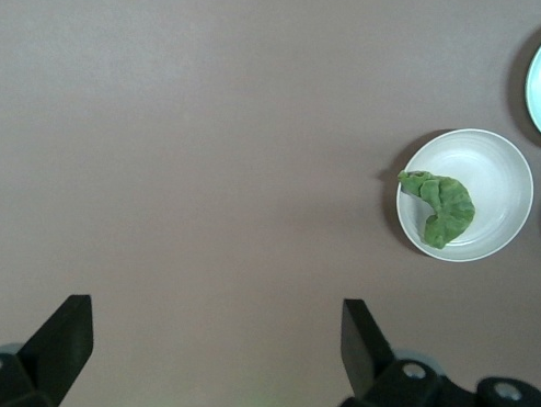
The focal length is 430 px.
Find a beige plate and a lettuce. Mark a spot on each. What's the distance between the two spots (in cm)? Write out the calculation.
Beige plate: pixel (504, 171), depth ≈ 61.5 cm
Lettuce: pixel (440, 205), depth ≈ 60.7 cm
Gap in the image plane ≈ 10.9 cm
Depth gap = 61.5 − 60.7 = 0.8 cm
Straight-line distance = √(gap in the image plane² + depth gap²) = √(10.9² + 0.8²) = 10.9 cm
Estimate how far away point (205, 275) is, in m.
0.661
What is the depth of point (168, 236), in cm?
65.2
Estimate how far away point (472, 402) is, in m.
0.100
